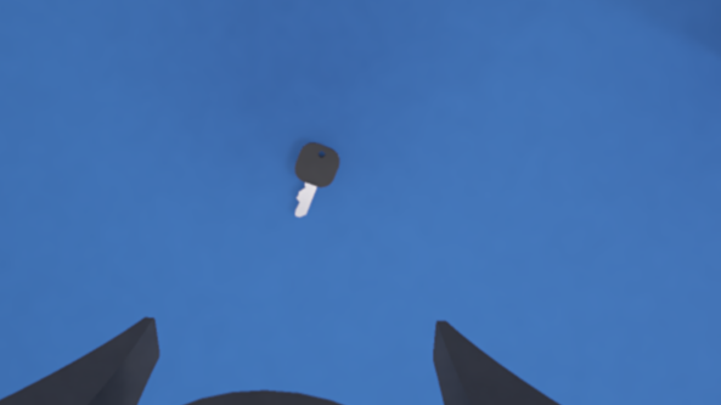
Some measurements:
Check: the spot at <139, 296> lies to the left of the end effector? Return a boolean.
true
whats the distance to the key from the gripper fingers
17.0 cm
Can you confirm the jaws are lined up with the spot at <303, 29> to within 5 cm? Return a boolean.
false
